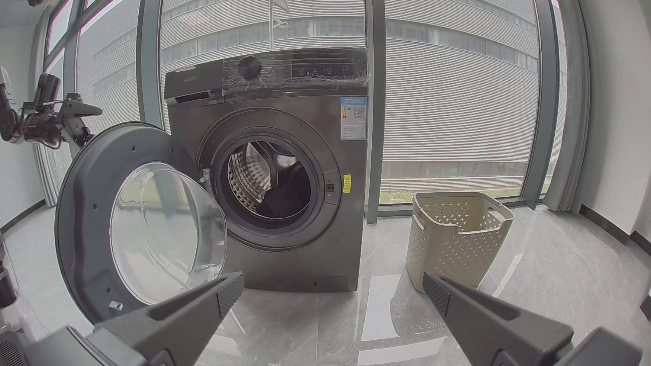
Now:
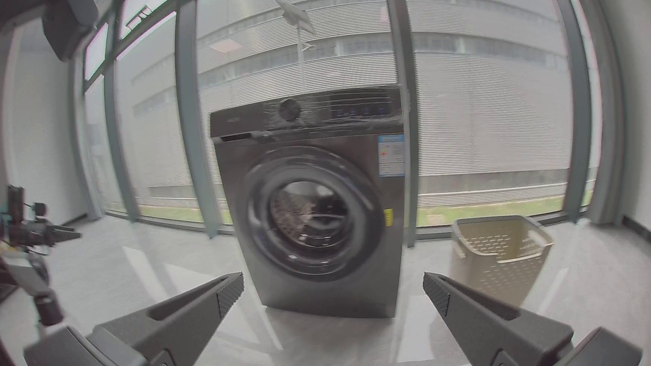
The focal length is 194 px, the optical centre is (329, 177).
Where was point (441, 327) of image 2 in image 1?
[402, 302]
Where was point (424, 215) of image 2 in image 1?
[386, 198]
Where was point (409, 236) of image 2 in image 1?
[370, 213]
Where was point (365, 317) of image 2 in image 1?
[327, 291]
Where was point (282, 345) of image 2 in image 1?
[241, 325]
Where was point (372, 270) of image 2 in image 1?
[332, 241]
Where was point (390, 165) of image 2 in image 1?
[351, 129]
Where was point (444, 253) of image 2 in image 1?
[404, 230]
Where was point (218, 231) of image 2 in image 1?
[175, 210]
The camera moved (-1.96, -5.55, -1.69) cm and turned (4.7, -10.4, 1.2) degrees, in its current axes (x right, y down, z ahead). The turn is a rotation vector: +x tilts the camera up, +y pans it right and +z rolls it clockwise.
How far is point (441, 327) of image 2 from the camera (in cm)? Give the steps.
In image 1: (402, 302)
Lens distortion: too large to triangulate
Estimated depth ~ 56.6 cm
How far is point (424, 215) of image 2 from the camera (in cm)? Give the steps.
In image 1: (386, 198)
Lens distortion: too large to triangulate
Estimated depth ~ 116.2 cm
